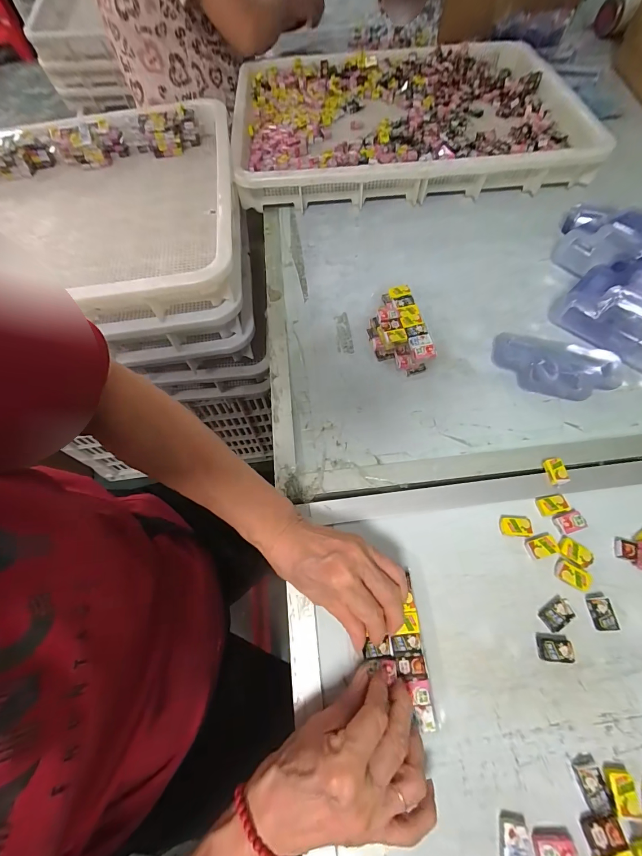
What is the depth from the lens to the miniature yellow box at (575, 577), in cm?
31.5
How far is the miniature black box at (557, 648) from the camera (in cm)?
29.3
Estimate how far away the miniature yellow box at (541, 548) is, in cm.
32.7
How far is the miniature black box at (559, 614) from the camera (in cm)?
30.3
